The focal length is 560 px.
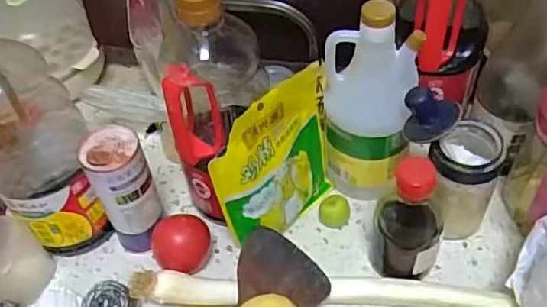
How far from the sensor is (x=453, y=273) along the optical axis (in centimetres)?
54.3

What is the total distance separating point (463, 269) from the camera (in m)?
0.546

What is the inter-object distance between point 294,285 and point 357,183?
12.9 centimetres

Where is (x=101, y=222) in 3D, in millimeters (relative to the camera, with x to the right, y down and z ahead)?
(-172, 69, 564)

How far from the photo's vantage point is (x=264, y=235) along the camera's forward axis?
1.735 ft

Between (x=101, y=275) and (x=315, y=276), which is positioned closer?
(x=315, y=276)

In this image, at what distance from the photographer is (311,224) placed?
0.588 meters

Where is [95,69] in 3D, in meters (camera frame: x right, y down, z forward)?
(-0.229, -0.108, 0.723)

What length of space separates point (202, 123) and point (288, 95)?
92 mm

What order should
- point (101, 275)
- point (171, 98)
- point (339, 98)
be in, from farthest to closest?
point (101, 275), point (339, 98), point (171, 98)

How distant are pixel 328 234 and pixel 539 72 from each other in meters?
0.257

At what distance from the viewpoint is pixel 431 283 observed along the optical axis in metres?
0.523

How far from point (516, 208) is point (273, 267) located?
249mm

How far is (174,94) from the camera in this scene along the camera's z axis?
0.463m

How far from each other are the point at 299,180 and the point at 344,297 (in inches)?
4.78

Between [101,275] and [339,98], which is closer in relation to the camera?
[339,98]

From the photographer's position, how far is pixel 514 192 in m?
0.562

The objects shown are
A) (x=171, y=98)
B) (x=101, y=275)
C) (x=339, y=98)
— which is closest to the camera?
(x=171, y=98)

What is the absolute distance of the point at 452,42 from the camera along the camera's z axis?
575mm

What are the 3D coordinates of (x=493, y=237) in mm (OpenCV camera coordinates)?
(221, 85, 567)

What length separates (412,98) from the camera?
473mm

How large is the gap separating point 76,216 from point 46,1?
0.324 meters

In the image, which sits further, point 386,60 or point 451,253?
point 451,253
